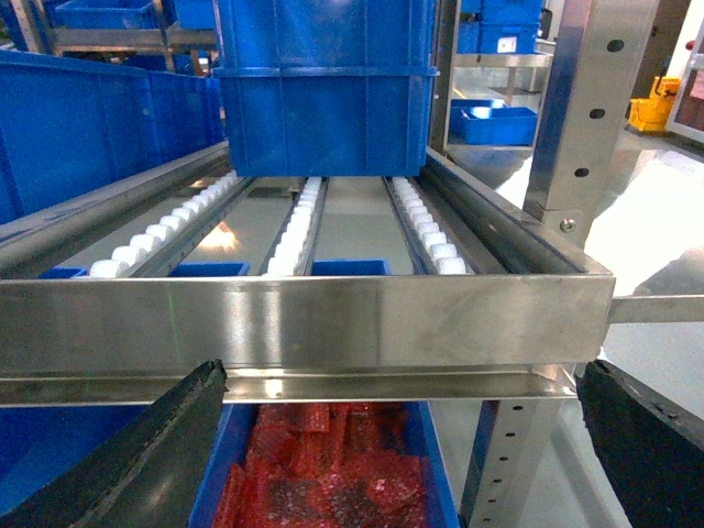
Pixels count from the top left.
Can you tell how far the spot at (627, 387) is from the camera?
~8.7 centimetres
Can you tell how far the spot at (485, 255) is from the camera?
~47.8 centimetres
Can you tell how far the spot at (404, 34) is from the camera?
~64.8 centimetres
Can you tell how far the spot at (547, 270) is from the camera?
~34.5 centimetres
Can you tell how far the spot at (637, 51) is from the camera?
~32.8 centimetres
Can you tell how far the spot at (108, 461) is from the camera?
~6.9 centimetres
